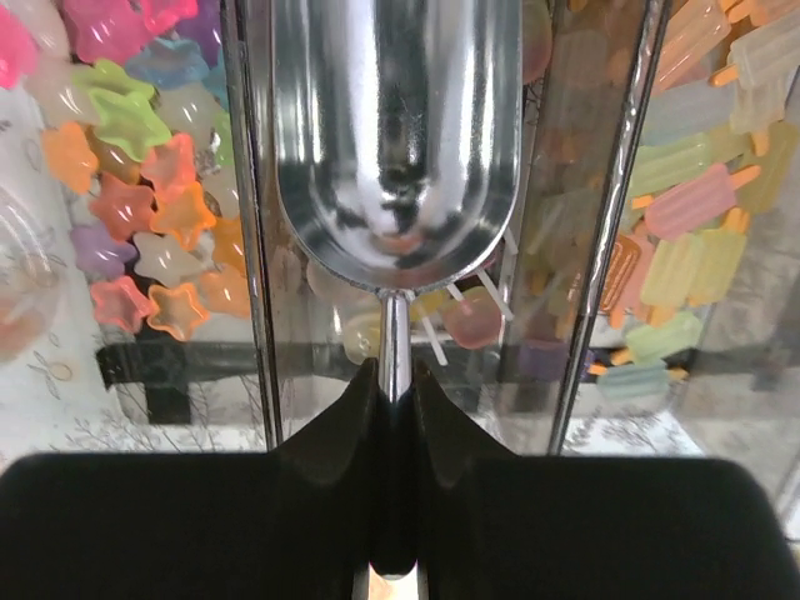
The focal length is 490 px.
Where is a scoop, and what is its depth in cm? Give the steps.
Position in the image: (398, 111)
Opposite edges: (281, 200), (513, 200)
Apparent span = 513 - 281 = 232 px
Actual span ≈ 5.6 cm
Distance = focal length × actual span / apparent span = 490 × 5.6 / 232 = 11.8 cm
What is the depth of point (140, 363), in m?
0.190
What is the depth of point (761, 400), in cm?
21.9
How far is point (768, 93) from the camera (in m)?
0.147
